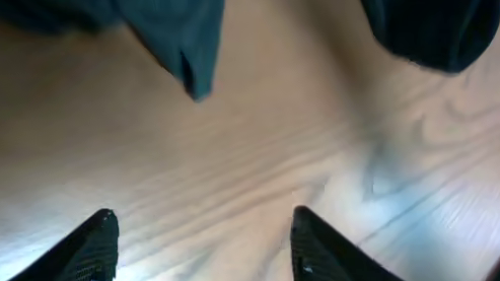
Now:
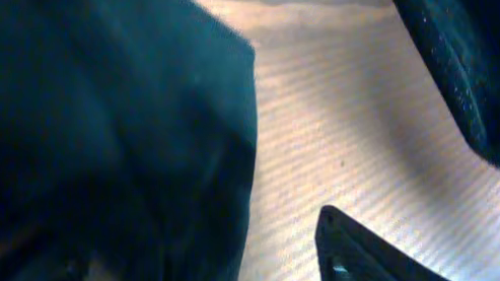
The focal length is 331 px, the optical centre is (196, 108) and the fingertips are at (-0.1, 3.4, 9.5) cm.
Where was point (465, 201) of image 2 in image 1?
[372, 88]
